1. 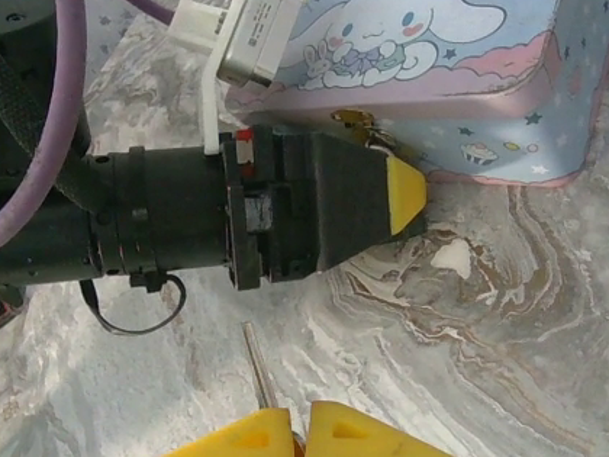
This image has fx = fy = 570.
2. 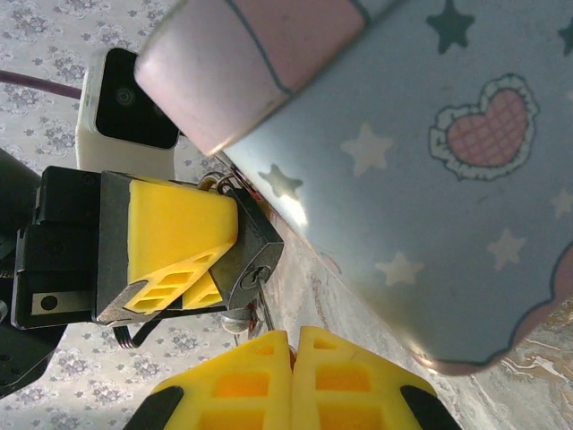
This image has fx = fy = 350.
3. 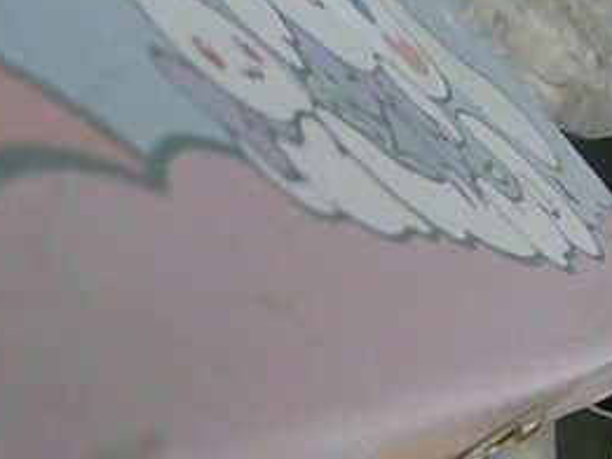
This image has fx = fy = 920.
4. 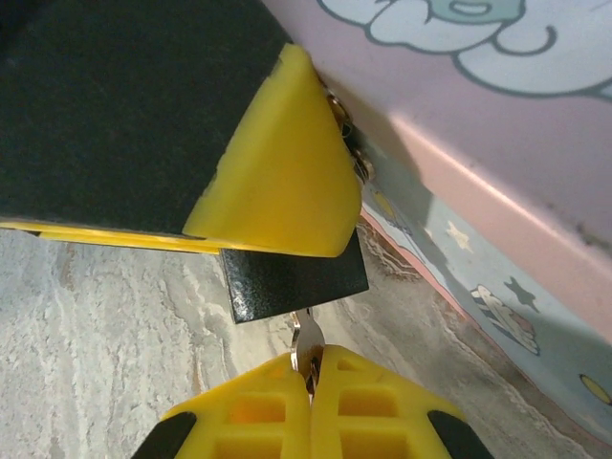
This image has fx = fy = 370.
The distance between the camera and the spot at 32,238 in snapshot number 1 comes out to 8.9 inches.
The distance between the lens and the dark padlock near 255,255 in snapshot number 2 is 4.1 inches.
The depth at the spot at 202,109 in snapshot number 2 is 2.4 inches.
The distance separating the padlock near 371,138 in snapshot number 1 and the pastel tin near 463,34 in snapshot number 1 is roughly 2.6 inches.
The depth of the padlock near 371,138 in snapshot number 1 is 10.9 inches.
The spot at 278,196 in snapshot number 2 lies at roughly 2.6 inches from the camera.
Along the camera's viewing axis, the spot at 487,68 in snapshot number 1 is 8.4 inches out.
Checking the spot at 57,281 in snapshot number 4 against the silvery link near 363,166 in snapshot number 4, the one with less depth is the silvery link near 363,166 in snapshot number 4.
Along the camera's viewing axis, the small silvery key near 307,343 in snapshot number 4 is 3.5 inches out.
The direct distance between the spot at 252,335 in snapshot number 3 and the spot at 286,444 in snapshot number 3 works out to 0.3 inches.
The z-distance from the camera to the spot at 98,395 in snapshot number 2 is 25.8 inches.
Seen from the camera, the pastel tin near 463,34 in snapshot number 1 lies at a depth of 9.0 inches.
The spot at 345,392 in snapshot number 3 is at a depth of 2.8 inches.
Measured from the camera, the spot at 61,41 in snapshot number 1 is 6.0 inches away.
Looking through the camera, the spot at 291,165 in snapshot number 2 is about 2.4 inches away.
